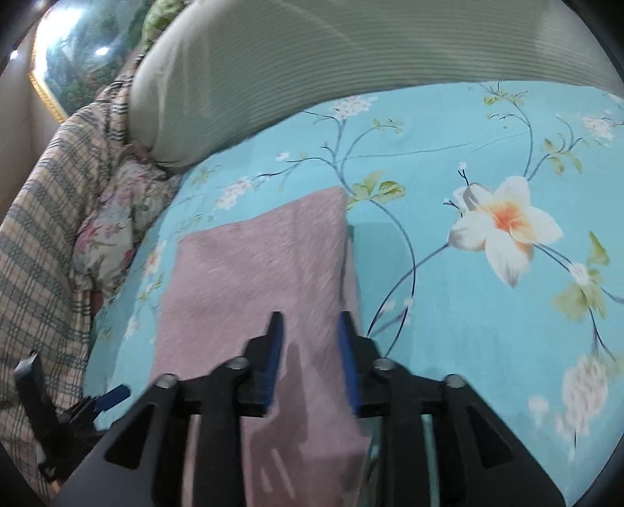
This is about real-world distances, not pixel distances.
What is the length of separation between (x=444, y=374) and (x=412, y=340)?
3.6 cm

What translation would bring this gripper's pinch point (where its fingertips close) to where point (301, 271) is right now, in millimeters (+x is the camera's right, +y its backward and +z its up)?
(-8, -44, 26)

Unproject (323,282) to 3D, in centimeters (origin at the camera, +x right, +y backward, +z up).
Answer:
(0.8, -15.4, -1.7)

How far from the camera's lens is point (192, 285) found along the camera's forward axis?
0.220m

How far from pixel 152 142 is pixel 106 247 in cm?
31.3

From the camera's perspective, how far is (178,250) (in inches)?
10.81

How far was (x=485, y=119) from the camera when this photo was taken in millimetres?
194

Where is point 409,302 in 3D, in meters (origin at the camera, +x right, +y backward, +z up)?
(0.075, -0.169, -0.035)

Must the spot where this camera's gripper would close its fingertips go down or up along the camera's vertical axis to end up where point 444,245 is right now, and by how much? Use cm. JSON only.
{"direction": "up", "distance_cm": 4.6}

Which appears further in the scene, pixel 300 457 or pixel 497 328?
pixel 497 328

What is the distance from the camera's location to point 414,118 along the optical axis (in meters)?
0.257

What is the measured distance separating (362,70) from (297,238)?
1.041ft

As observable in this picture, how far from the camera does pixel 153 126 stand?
454 millimetres

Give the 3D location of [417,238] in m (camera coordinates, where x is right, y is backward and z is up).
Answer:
(0.093, -0.194, 0.016)

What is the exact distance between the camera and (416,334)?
152mm

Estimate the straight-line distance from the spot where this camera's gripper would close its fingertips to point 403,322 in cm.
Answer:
7.7

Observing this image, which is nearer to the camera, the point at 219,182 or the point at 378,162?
the point at 378,162

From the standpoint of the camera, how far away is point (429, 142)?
232mm

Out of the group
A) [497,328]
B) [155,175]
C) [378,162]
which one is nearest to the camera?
[497,328]

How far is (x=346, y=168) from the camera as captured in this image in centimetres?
27.5

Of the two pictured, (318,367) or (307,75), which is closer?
(318,367)

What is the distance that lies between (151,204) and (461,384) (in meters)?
0.702

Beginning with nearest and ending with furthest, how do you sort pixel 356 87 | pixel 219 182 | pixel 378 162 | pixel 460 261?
pixel 460 261
pixel 378 162
pixel 356 87
pixel 219 182

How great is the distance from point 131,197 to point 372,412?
695 mm

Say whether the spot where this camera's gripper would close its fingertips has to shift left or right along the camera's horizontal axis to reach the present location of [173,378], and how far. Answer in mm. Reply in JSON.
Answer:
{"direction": "left", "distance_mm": 48}

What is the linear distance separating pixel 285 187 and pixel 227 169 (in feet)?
0.610

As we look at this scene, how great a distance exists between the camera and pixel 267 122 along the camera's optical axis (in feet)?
1.367
